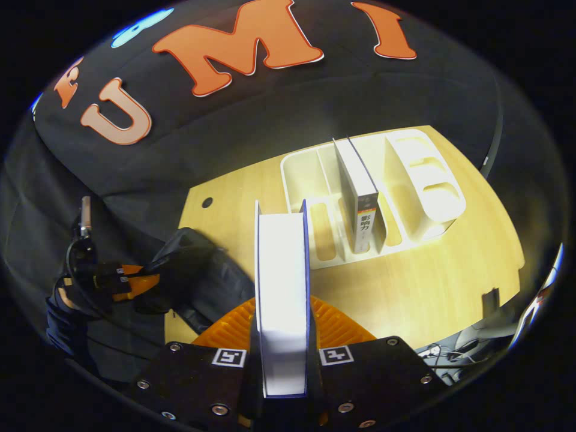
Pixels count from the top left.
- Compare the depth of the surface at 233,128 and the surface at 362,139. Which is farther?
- The surface at 233,128
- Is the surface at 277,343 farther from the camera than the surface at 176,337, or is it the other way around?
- The surface at 176,337
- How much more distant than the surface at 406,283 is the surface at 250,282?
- 104 millimeters
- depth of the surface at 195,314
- 426 millimeters
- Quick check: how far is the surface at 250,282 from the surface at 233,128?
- 510 millimeters
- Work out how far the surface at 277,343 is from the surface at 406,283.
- 360 millimeters
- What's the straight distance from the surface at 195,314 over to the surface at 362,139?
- 649 millimeters
